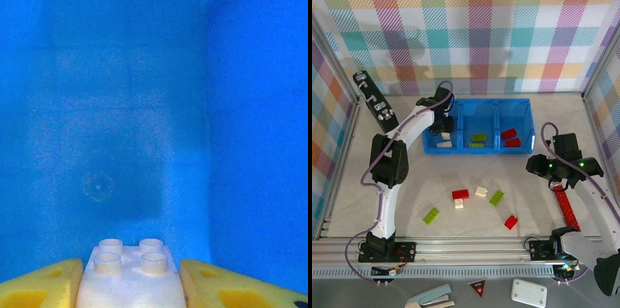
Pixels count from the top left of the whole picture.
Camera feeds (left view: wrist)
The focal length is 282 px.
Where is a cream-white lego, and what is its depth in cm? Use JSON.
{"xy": [130, 289], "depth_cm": 7.7}
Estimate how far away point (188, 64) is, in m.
0.15
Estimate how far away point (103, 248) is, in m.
0.10
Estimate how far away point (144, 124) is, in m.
0.16
